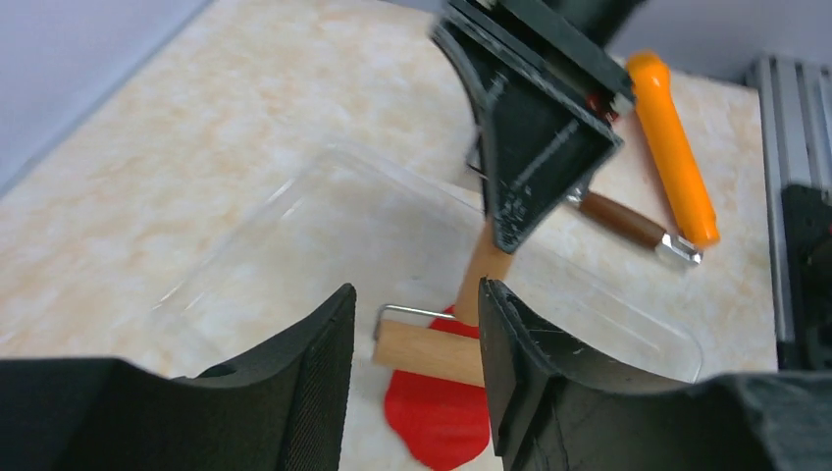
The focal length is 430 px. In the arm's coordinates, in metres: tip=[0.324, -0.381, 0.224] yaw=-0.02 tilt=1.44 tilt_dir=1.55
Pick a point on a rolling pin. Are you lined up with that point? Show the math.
Rolling pin: at (686, 190)
Spot straight below the gripper: (420, 404)
Gap right in the picture ≈ 0.246 m
Gap up in the picture ≈ 0.184 m
Picture right, in the arm's axes = (cos(yaw), sin(yaw)) = (cos(-0.02), sin(-0.02)) = (1.000, -0.020)
Picture up, in the arm's axes = (-sin(yaw), cos(yaw)) = (0.020, 1.000)
Move = gap right × picture right + gap up × picture up = 0.246 × (1.000, -0.020) + 0.184 × (0.020, 1.000) = (0.250, 0.179) m
New position = tip + move = (0.324, -0.381) + (0.250, 0.179) = (0.574, -0.202) m
Distance to move = √(0.250² + 0.179²) = 0.307 m
Lined up (within 0.02 m)? 0.307 ≥ 0.02, so no
